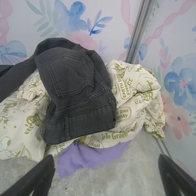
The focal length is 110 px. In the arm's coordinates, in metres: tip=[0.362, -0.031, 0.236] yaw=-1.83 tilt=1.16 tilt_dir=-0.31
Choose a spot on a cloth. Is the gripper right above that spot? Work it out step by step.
Cloth: at (94, 158)
Where the gripper would land: (95, 182)
Error right in the image ≈ -0.007 m
Error up in the image ≈ 0.043 m
Image right, in the arm's axes = (cos(yaw), sin(yaw)) = (cos(-1.83), sin(-1.83)) = (-0.256, -0.967)
Image up, in the arm's axes = (-sin(yaw), cos(yaw)) = (0.967, -0.256)
Move = error right × image right + error up × image up = -0.007 × (-0.256, -0.967) + 0.043 × (0.967, -0.256) = (0.043, -0.004) m
Goal = tip + move = (0.362, -0.031) + (0.043, -0.004) = (0.405, -0.035) m
Length of the move = √(0.043² + (-0.004)²) = 0.043 m
Lined up (within 0.02 m)? 0.043 ≥ 0.02, so no
